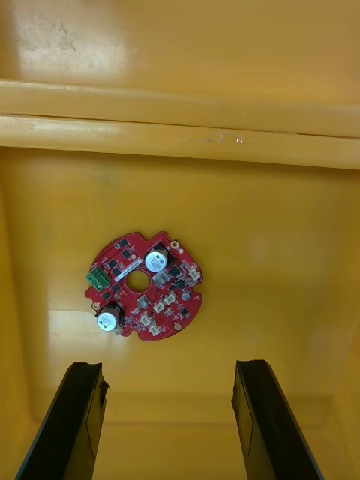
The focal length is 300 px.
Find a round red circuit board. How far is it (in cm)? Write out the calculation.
Location: (145, 286)
Endpoints: (91, 286), (194, 286)
Span in pixels = 194 − 91 = 103 px
Real span ≈ 8.2 cm
Depth = focal length × real span ÷ span in pixels = 300 × 8.2 ÷ 103 = 23.9 cm
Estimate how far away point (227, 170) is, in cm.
21.5
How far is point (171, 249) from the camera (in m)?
0.226
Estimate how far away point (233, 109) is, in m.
0.143
